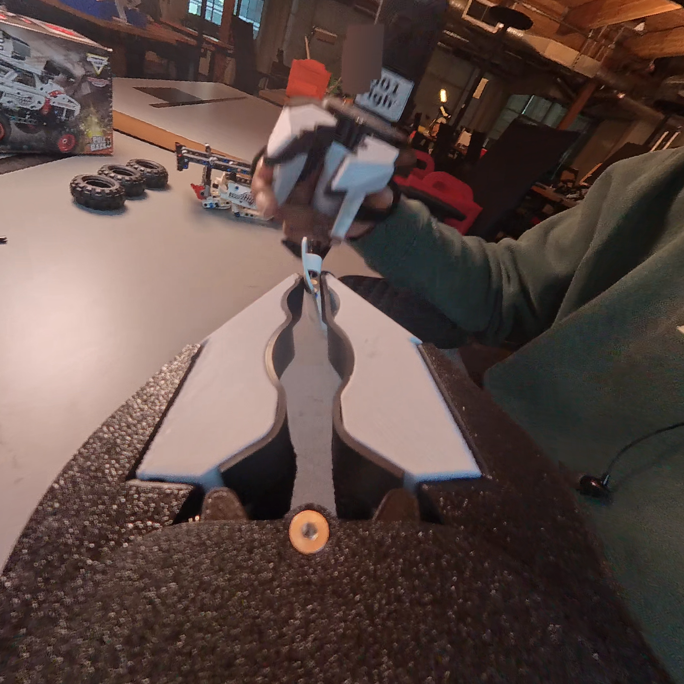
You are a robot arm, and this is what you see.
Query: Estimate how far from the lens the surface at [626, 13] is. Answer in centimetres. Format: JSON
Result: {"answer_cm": 417.9}
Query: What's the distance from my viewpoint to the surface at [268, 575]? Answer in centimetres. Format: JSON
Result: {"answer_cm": 5.0}
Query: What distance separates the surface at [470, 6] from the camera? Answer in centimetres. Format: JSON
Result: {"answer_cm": 466.2}
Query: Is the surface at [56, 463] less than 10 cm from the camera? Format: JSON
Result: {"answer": false}
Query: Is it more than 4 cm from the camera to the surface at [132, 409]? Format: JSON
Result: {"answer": true}
